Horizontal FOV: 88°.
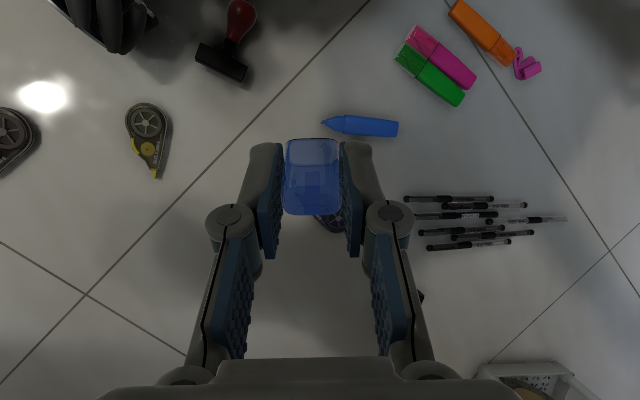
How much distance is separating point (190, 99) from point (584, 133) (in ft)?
1.917

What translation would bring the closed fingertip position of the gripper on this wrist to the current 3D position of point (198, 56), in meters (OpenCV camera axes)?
(-0.131, -0.153, 0.232)

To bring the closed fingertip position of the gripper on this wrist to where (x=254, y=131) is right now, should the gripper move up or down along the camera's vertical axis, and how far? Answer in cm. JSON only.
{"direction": "up", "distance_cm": 8.1}

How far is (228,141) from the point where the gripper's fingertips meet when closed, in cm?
31.5

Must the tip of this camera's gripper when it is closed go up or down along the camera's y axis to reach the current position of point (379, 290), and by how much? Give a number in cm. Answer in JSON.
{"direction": "down", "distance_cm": 3.0}

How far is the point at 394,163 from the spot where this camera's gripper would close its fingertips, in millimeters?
359

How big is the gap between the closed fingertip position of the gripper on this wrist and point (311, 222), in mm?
340

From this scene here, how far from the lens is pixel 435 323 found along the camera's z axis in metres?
0.569

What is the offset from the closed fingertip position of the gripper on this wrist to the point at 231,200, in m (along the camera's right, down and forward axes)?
(-0.114, 0.006, 0.307)

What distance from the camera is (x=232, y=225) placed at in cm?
10.0

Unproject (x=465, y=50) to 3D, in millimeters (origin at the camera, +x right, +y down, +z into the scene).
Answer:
(196, -202, 450)

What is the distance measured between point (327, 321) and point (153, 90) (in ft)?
1.323

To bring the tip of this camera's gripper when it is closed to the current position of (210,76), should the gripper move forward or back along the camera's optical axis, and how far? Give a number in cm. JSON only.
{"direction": "forward", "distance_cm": 26.2}

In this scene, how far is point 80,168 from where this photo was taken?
0.397 m

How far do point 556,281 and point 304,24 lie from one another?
0.601 m

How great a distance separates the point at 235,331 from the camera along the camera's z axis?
3.25 inches

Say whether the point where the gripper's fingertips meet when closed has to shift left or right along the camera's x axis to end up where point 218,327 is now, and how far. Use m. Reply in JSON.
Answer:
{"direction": "left", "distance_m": 0.020}

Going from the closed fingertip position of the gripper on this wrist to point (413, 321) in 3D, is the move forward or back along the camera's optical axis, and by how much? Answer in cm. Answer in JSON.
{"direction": "back", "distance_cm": 5.9}

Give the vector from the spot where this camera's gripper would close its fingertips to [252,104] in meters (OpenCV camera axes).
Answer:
(-0.081, -0.113, 0.279)

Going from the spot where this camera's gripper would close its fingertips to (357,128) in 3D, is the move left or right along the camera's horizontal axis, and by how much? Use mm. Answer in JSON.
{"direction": "right", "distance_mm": 52}
